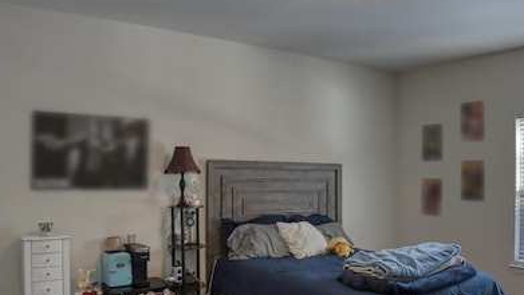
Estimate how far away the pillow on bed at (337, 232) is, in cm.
485.2
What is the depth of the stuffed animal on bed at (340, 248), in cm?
452.0
